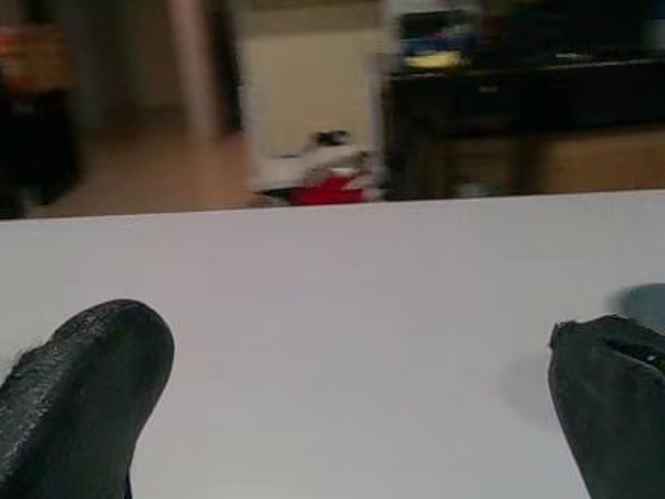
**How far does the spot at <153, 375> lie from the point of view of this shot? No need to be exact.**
Maybe 9 centimeters.

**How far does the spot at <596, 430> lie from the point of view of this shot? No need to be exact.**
Maybe 9 centimeters.

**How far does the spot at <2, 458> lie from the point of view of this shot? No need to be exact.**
Maybe 6 centimeters.

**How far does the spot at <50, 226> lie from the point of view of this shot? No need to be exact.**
Maybe 79 centimeters.

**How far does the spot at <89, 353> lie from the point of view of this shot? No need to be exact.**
Maybe 8 centimeters.

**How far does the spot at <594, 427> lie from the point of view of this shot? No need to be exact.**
Maybe 9 centimeters.

